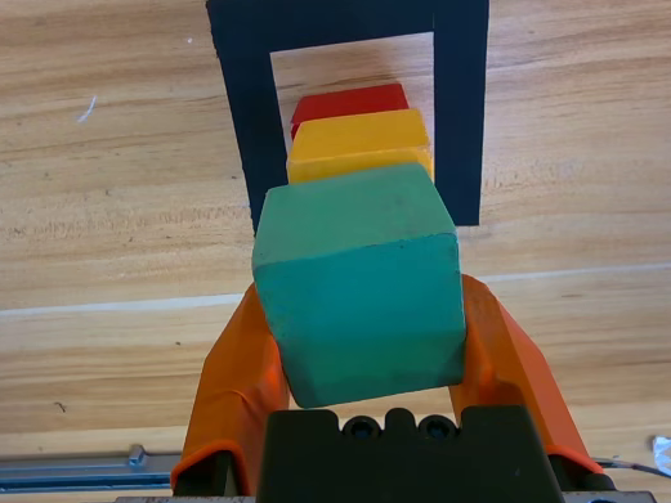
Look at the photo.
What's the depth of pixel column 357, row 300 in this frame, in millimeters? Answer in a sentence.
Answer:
The camera sees pixel column 357, row 300 at a depth of 108 mm.
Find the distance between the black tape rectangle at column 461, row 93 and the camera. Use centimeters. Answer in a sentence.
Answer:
Relative to the camera, the black tape rectangle at column 461, row 93 sits at a depth of 20.1 cm.
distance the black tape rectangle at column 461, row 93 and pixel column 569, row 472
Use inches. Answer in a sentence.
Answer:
The 3D distance between the black tape rectangle at column 461, row 93 and pixel column 569, row 472 comes to 6.0 in.
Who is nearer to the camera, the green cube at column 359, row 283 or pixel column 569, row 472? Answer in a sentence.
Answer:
Out of the green cube at column 359, row 283 and pixel column 569, row 472, closest to the camera is pixel column 569, row 472.
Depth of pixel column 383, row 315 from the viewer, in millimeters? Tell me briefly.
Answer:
The depth of pixel column 383, row 315 is 110 mm.
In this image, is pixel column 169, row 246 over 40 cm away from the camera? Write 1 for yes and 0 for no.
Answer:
0
